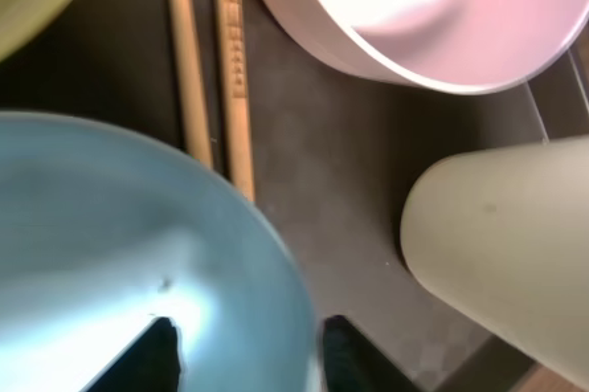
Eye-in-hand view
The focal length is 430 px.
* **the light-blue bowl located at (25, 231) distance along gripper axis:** 2.8 centimeters
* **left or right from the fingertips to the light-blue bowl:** Left
